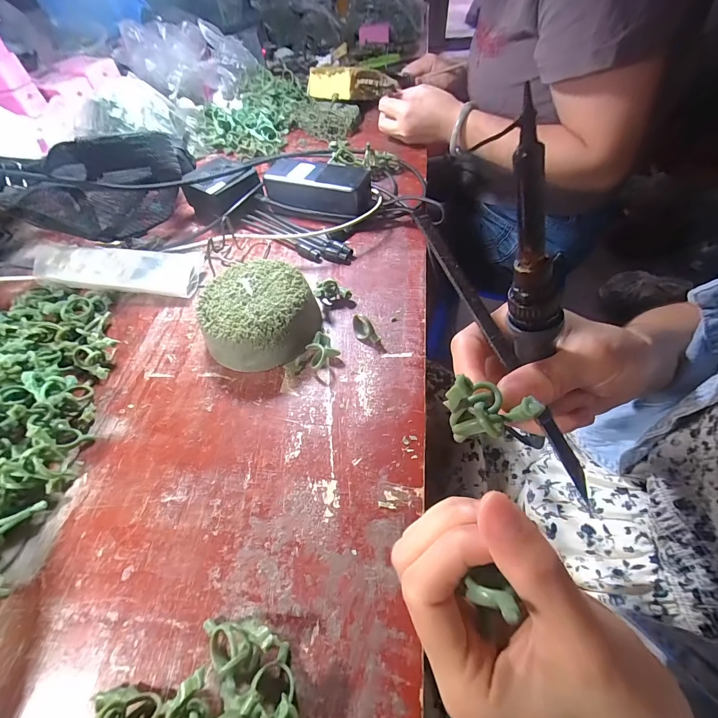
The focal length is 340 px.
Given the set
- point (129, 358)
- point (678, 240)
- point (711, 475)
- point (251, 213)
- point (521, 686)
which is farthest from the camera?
point (678, 240)

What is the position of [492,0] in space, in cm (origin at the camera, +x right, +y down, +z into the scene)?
(20.0, -53.9, 50.9)

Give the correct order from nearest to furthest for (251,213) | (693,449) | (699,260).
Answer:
(693,449)
(251,213)
(699,260)

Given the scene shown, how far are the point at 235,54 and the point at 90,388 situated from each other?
69.6cm

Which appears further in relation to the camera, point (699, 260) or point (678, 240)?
point (678, 240)

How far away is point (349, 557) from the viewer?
0.22 m

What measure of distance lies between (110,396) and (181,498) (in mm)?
129

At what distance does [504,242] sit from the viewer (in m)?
0.65

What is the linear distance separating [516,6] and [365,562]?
62.5 cm

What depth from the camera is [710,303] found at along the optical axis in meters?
0.22

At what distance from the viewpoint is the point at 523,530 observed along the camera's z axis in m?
0.11

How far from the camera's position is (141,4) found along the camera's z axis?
1.976ft

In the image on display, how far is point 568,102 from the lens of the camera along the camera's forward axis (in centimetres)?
41.8

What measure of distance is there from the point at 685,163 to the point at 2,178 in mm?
2043

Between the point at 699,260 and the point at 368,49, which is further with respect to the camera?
the point at 699,260

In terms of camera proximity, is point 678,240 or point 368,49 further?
point 678,240

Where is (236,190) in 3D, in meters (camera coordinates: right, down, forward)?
(-0.155, -0.214, 0.430)

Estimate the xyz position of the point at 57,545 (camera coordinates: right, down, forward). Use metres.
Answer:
(-0.209, 0.129, 0.235)

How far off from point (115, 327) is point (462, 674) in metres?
0.41

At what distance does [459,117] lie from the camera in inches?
19.14

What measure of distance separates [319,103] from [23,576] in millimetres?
711

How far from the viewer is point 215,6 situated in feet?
2.67

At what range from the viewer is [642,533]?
10.40 inches
